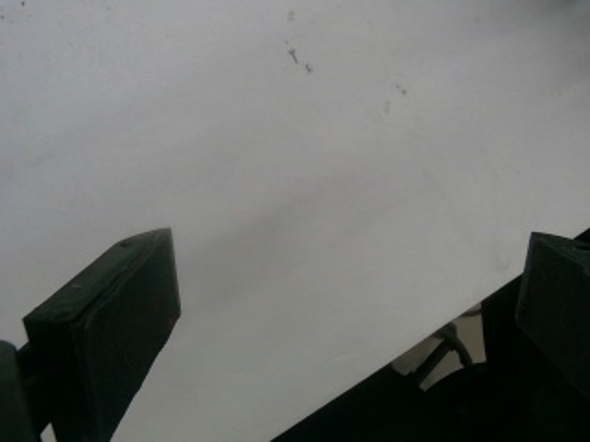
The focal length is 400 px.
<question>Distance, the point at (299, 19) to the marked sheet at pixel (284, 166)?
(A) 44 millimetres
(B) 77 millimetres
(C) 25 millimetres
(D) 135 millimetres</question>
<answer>B</answer>
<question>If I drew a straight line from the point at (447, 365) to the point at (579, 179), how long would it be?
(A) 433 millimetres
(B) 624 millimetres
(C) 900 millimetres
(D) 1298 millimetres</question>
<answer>B</answer>
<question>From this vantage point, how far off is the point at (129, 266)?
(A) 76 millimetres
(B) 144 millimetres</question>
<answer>A</answer>
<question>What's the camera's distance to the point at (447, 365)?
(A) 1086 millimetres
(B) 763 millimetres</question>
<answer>B</answer>
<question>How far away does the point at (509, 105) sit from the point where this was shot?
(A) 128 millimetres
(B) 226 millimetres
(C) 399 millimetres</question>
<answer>B</answer>
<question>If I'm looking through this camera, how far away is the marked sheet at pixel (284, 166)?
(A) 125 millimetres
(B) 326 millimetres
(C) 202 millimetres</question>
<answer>C</answer>
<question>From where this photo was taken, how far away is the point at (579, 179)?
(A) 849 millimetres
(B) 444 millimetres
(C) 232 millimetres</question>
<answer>C</answer>
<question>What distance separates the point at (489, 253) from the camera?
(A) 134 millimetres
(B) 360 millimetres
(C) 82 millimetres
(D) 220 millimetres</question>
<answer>D</answer>
